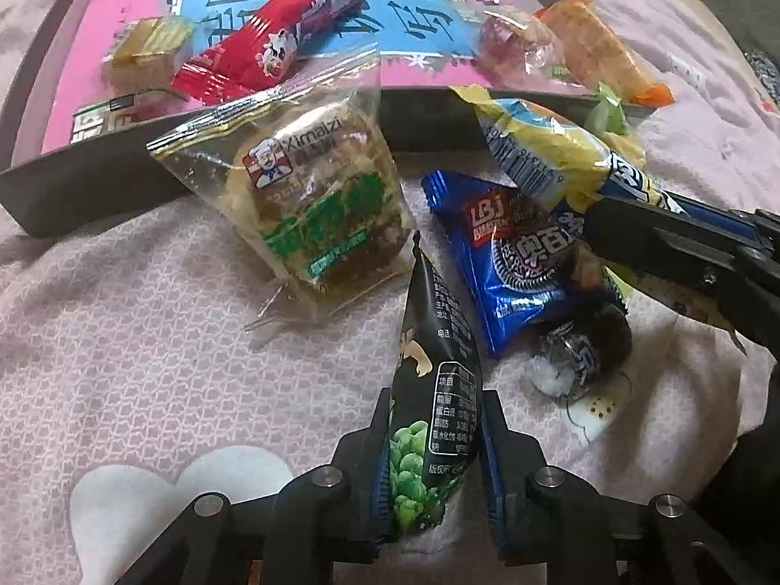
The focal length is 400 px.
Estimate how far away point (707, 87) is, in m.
0.304
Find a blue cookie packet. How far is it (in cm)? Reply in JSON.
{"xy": [513, 255], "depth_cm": 12.9}
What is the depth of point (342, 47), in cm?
15.0
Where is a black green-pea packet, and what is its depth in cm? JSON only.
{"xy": [438, 382], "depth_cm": 9.5}
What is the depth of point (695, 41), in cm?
35.8
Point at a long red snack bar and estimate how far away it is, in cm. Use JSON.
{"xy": [253, 59], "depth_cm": 10.1}
